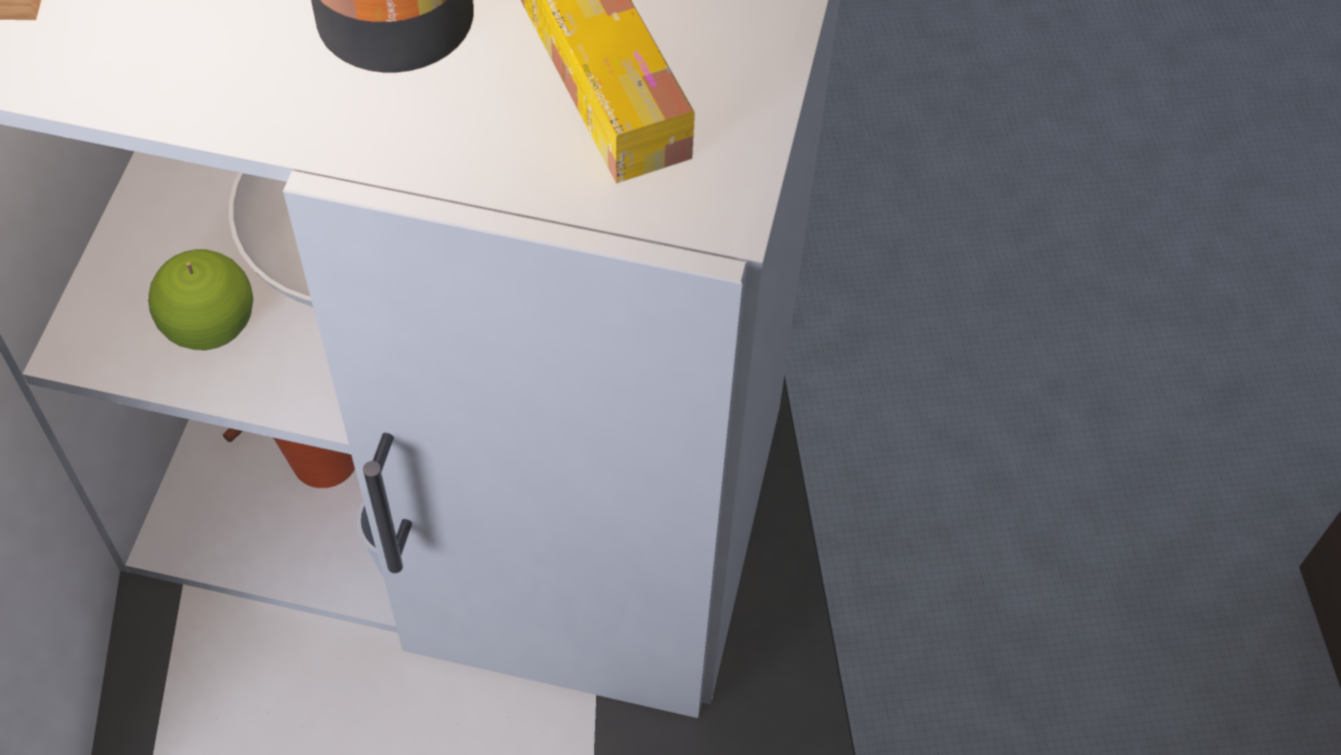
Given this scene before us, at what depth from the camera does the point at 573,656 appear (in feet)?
4.453

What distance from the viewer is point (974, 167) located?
290.5 centimetres

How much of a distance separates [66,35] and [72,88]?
39 millimetres

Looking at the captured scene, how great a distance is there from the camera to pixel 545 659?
4.511 feet

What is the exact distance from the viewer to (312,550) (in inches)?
57.57

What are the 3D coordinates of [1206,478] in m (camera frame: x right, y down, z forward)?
(0.786, 0.148, 2.607)

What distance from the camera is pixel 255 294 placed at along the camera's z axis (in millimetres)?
1240

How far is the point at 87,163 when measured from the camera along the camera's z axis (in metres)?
1.233

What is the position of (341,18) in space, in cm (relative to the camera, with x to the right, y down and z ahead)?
(-17.3, -18.9, 93.6)

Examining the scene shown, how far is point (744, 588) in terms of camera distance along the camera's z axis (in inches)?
57.79

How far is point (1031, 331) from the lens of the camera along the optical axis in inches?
107.74

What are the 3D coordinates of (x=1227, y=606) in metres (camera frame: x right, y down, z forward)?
(0.783, 0.321, 2.499)

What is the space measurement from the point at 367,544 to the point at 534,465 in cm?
30.0

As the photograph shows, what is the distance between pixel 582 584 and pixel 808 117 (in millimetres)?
382

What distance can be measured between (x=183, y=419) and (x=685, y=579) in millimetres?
537

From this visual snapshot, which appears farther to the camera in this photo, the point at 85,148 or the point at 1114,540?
the point at 1114,540

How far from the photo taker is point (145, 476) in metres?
1.454

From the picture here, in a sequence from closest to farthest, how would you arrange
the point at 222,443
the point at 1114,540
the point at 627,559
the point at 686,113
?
1. the point at 686,113
2. the point at 627,559
3. the point at 222,443
4. the point at 1114,540

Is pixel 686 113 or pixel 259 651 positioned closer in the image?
pixel 686 113

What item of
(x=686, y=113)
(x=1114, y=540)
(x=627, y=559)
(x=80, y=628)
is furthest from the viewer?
(x=1114, y=540)

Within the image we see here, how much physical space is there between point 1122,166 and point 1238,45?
360 mm

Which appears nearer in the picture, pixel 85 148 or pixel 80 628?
pixel 85 148

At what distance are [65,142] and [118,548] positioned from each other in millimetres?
380
